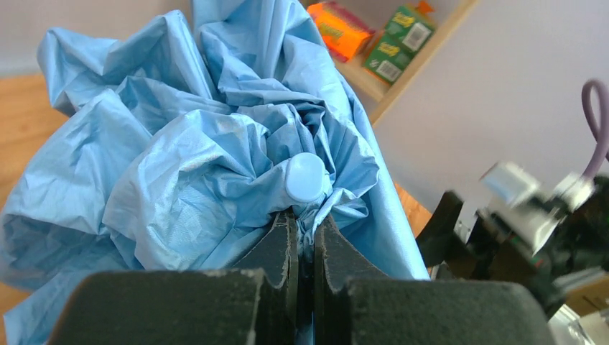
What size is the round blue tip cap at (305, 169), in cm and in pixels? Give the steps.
True size ≈ 2.1 cm
Edge pixels: (305, 152), (305, 202)
Size in pixels = 202 - 152 = 50 px
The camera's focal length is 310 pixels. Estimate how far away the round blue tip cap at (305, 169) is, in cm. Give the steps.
Distance = focal length × true size / size in pixels = 310 × 2.1 / 50 = 13.0 cm
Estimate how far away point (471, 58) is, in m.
0.64
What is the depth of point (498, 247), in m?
0.29
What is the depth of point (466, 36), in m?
0.63
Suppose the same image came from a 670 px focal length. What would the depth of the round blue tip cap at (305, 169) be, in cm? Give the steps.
Distance = focal length × true size / size in pixels = 670 × 2.1 / 50 = 28.1 cm
